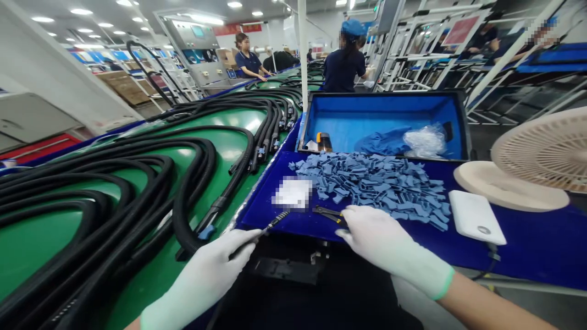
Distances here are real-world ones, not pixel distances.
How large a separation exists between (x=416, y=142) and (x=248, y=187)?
2.454ft

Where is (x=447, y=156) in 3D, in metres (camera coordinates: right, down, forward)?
(0.615, -0.043, 0.590)

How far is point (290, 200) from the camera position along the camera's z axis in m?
0.39

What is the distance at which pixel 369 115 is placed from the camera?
806mm

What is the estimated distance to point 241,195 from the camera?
526 millimetres

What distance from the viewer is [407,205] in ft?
1.19

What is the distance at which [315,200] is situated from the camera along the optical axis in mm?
420

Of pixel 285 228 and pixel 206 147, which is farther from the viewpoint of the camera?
pixel 206 147

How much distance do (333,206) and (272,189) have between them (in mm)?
195

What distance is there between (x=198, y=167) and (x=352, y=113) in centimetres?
86.0

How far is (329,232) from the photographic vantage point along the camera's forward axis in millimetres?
348

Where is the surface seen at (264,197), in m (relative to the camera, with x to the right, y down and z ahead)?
(-0.103, 0.131, 0.439)

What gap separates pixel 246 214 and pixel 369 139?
27.22 inches

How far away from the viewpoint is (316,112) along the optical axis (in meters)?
0.82

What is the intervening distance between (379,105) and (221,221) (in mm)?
982

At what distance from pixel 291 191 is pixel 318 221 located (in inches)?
4.84

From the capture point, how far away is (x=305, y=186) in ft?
1.34

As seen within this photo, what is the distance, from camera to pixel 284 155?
603 millimetres

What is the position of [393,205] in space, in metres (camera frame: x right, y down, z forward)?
(0.242, 0.136, 0.365)
